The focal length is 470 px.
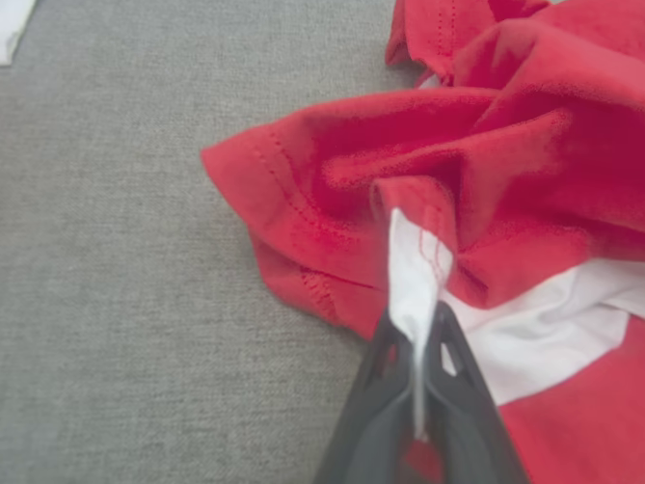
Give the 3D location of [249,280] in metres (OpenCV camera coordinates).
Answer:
(-0.020, 0.011, 0.142)

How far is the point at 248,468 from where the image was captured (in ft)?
0.371

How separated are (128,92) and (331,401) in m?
0.135

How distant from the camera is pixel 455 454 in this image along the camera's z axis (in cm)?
6.5

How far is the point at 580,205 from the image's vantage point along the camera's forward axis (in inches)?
4.40

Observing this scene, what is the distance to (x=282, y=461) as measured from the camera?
114mm

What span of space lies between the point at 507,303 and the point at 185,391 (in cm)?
8.5

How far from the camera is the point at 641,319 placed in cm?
12.6

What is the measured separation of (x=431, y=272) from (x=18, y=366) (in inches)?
4.06

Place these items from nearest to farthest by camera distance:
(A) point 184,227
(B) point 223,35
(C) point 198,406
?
1. (C) point 198,406
2. (A) point 184,227
3. (B) point 223,35

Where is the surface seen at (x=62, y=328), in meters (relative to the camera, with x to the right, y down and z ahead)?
(-0.065, 0.022, 0.133)

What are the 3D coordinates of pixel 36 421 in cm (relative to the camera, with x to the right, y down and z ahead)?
(-6.6, 4.2, 12.0)

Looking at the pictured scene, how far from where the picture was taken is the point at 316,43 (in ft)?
0.704

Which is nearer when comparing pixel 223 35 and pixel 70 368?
pixel 70 368

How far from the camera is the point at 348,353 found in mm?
129

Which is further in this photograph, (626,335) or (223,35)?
(223,35)

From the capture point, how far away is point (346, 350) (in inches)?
5.11

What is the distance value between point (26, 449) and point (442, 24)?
0.582 ft

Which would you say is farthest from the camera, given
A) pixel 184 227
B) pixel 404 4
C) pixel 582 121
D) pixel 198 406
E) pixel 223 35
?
pixel 223 35

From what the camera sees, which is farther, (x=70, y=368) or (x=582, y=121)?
(x=70, y=368)

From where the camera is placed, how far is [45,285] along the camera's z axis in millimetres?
140

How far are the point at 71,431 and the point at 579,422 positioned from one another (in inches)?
4.88

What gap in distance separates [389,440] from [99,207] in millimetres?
121
